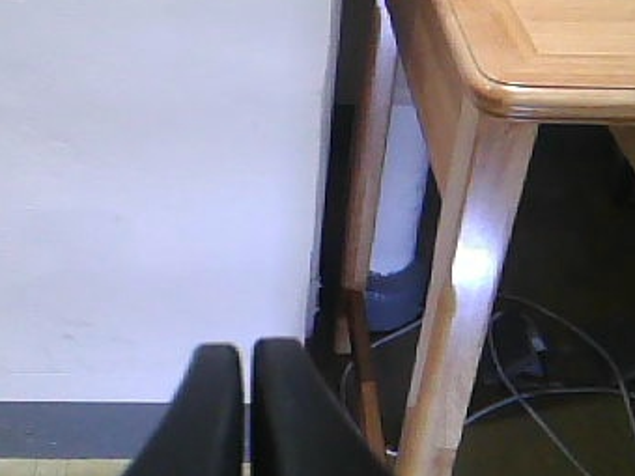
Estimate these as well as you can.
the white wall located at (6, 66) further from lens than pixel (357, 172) No.
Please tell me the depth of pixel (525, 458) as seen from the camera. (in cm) Close to 131 cm.
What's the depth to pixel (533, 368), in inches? 56 in from the camera.
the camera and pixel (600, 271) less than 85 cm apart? No.
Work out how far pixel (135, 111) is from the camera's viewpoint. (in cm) 88 cm or so.
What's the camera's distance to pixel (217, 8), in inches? About 32 in.
